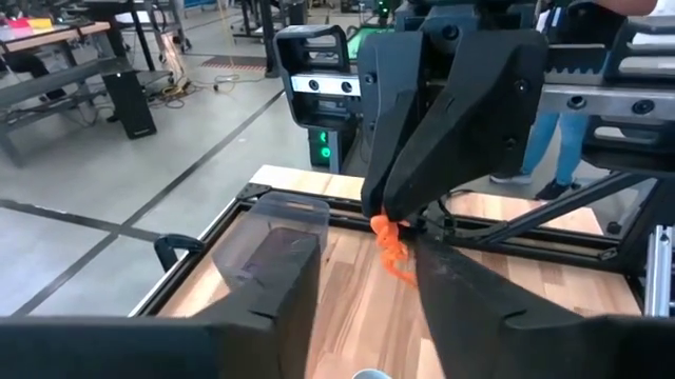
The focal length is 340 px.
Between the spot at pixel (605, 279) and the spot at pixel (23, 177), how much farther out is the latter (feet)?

6.6 ft

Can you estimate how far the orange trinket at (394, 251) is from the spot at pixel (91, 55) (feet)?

13.5 ft

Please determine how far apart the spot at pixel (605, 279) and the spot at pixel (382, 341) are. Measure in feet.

1.3 ft

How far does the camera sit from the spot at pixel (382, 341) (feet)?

1.6 ft

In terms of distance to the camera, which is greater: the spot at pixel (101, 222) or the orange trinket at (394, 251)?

The spot at pixel (101, 222)

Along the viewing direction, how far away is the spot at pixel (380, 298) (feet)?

1.8 ft

